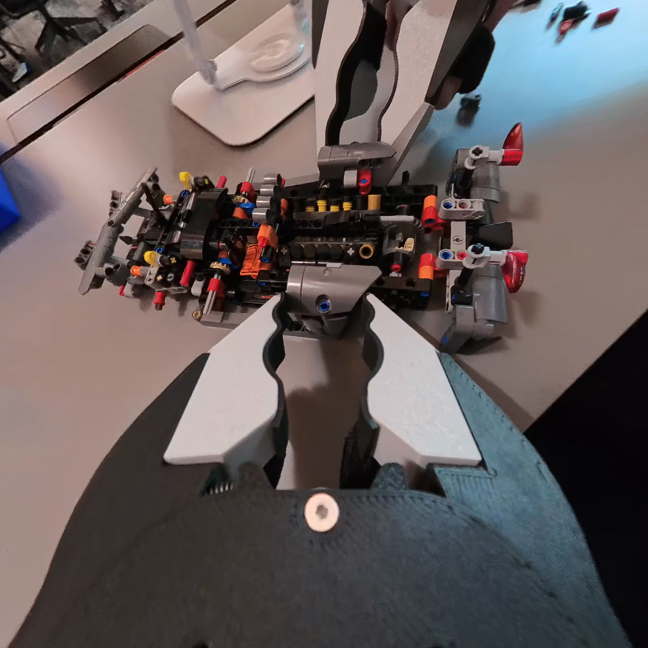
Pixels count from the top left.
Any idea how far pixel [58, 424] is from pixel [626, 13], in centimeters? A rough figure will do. It comes to 54 cm.
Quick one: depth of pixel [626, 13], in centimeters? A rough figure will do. Somewhere near 22 cm.
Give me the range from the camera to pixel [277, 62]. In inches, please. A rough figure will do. The camera is 11 in from pixel [277, 62].
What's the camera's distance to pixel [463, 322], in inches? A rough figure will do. About 5 in.
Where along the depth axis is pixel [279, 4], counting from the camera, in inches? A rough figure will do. Somewhere near 14 in.
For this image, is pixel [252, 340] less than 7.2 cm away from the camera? no
